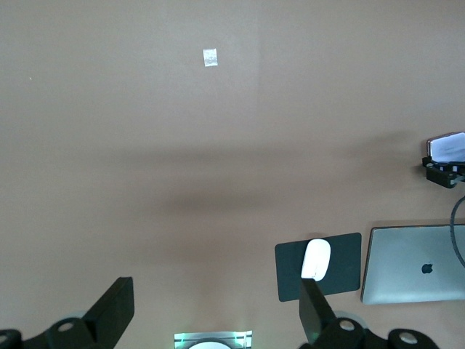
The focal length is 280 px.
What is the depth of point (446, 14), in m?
0.532
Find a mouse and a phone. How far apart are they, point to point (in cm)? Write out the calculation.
Mouse: pixel (316, 259), depth ~ 64.9 cm
Phone: pixel (450, 145), depth ~ 59.4 cm
Difference in the image plane ~ 37.2 cm
Depth difference = 64.9 - 59.4 = 5.5 cm
Total distance = sqrt(difference in the image plane**2 + depth difference**2) = sqrt(37.2**2 + 5.5**2) = 37.6 cm
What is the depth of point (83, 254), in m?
0.618
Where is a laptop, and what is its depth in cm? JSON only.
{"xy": [414, 273], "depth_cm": 69.1}
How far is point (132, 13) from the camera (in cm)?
49.1
